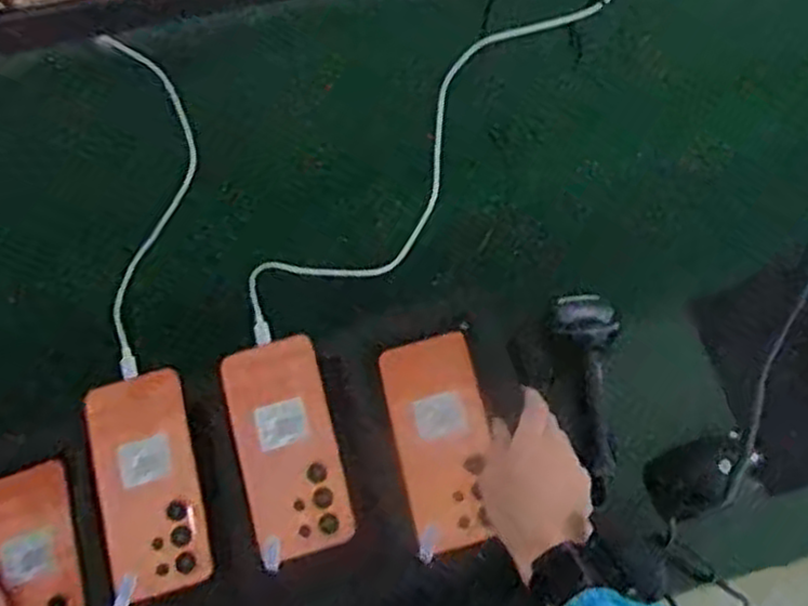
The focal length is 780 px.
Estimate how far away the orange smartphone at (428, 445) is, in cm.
63.9
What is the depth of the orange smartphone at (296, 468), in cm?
63.7
